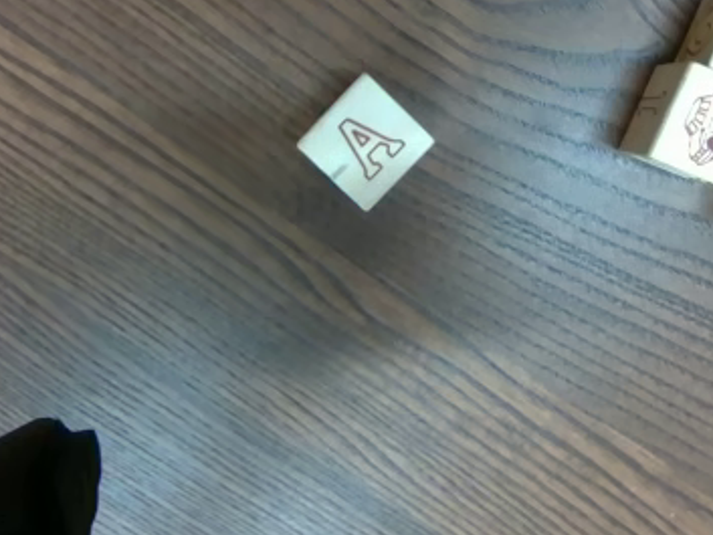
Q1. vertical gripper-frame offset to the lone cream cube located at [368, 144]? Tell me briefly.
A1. 1.0 centimetres up in the tool frame.

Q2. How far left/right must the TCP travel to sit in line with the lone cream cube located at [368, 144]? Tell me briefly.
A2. Close to 0.8 centimetres to the left.

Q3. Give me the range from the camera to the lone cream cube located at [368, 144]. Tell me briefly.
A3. 19.3 centimetres, roughly.

